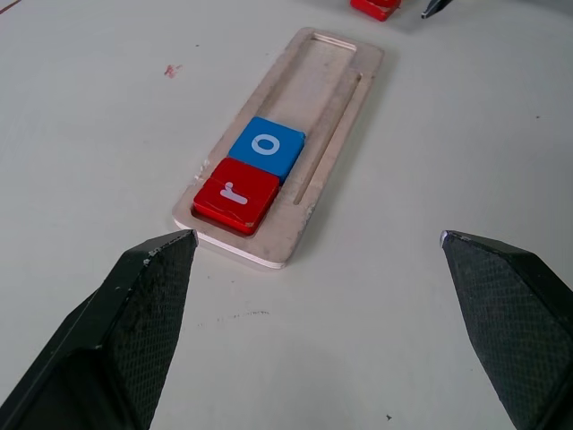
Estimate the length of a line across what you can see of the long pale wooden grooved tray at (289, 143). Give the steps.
Actual size ≈ 5.8 cm
Edges: (236, 117), (333, 165)
Size in the image = √((333 − 236)² + (165 − 117)²) = 108 px
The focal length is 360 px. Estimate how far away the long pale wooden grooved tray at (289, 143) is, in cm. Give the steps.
Depth = focal length × actual size ÷ size in the image = 360 × 5.8 ÷ 108 = 19.3 cm
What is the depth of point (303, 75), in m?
0.21
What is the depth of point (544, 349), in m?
0.06
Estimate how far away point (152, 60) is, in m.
0.21
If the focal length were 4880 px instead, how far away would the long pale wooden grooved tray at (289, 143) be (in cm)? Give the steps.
Depth = focal length × actual size ÷ size in the image = 4880 × 5.8 ÷ 108 = 262.1 cm
